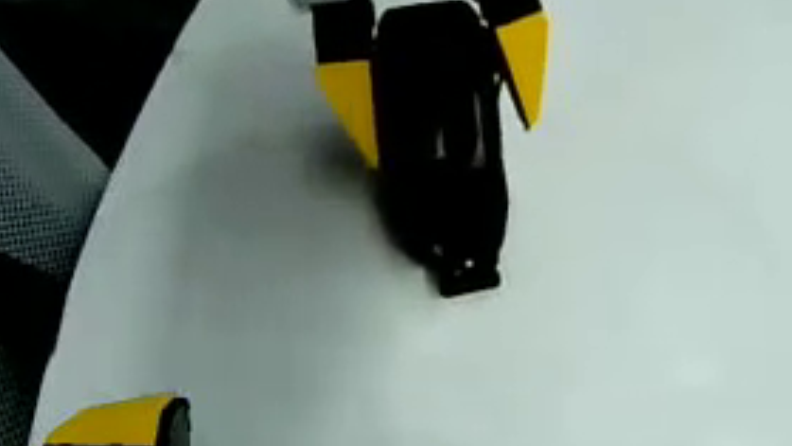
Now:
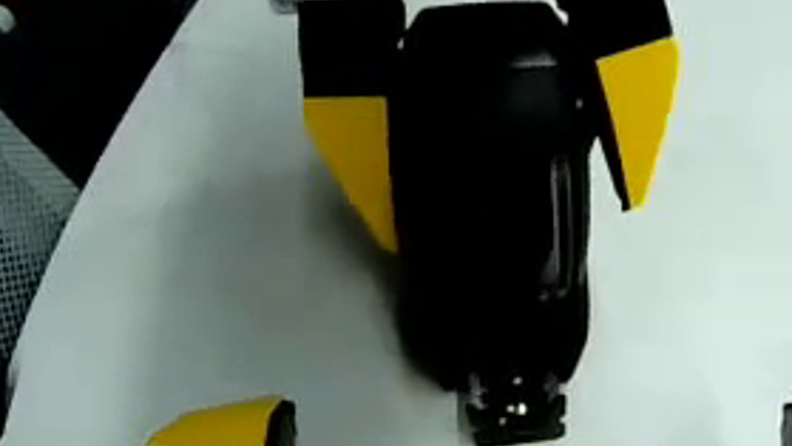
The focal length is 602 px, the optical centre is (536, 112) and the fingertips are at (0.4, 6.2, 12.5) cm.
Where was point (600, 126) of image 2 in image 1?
[503, 72]
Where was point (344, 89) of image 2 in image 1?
[343, 57]
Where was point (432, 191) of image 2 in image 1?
[398, 118]
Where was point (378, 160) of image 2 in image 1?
[366, 101]
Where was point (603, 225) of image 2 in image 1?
[512, 140]
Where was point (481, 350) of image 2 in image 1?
[435, 223]
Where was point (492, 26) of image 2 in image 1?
[432, 17]
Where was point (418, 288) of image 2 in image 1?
[397, 177]
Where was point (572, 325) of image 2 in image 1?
[495, 196]
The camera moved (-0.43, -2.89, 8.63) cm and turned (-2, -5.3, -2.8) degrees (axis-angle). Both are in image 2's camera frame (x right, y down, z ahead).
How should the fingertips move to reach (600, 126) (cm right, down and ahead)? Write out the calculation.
In image 1: (503, 72)
Lens distortion: small
Corrected for the turn = (503, 72) rotated by (2, 5.3, 2.8) degrees = (561, 51)
Parallax in y = 51 - 126 = -75 px
Pixels from centre = 51 - 112 = -61 px
Depth = (focal length * move down - pixels from centre * move ahead) / parallax = (602 * (-2.89) - (-61) * 8.63) / (-75) = (-1739.78 - (-526.43)) / (-75) = -1213.35 / (-75) = 16.2 cm
Right of the camera = (x - centre x) * depth / focal length = (600 - 536) * 16.2 / 602 = 1.7 cm
Down from the camera = (y - centre y) * depth / focal length = (126 - 112) * 16.2 / 602 = 0.4 cm
From the fingertips = (right, down, depth) - fingertips = (1.7, 0.4, 16.2) - (0.4, 6.2, 12.5) = (1.3, -5.8, 3.7) cm
If I closed now, would that point be between the fingertips? no
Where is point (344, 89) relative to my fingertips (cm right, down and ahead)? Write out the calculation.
In image 1: (343, 57)
Lens distortion: small
Corrected for the turn = (343, 57) rotated by (2, 5.3, 2.8) degrees = (405, 29)
Parallax in x = 405 - 344 = 61 px
Pixels from centre = 405 - 536 = -131 px
Depth = (focal length * move right - pixels from centre * move ahead) / parallax = (602 * (-0.43) - (-131) * 8.63) / 61 = (-258.86 - (-1130.53)) / 61 = 871.67 / 61 = 14.3 cm
Right of the camera = (x - centre x) * depth / focal length = (344 - 536) * 14.3 / 602 = -4.6 cm
Down from the camera = (y - centre y) * depth / focal length = (89 - 112) * 14.3 / 602 = -0.5 cm
From the fingertips = (right, down, depth) - fingertips = (-4.6, -0.5, 14.3) - (0.4, 6.2, 12.5) = (-5.0, -6.7, 1.8) cm
If I closed now, would that point be between the fingertips? no
